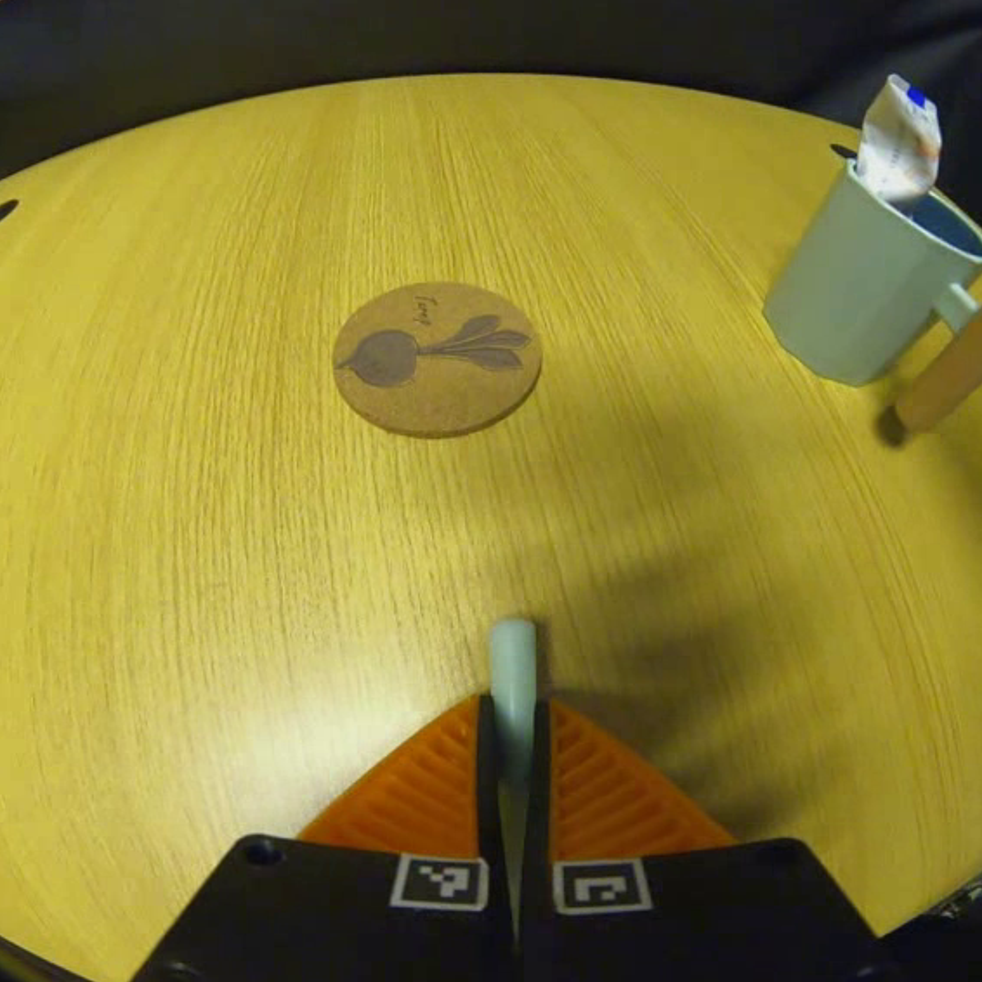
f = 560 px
Operator: Which side edge of the frame is the pale green cup farthest from: right or left?
[A] right [B] left
Robot: B
Operator: Would cropping away the right half of the photo leave the pale green cup in it?
[A] no [B] yes
Robot: A
Operator: With pixel rows counted downward from the top edge, which has the smaller row number, the pale green cup or the white toothpaste tube?
[A] the white toothpaste tube [B] the pale green cup
Robot: A
Operator: Which of the wooden handle or the white toothpaste tube survives longer if the picture is cropped downward from its top?
[A] the white toothpaste tube [B] the wooden handle
Robot: B
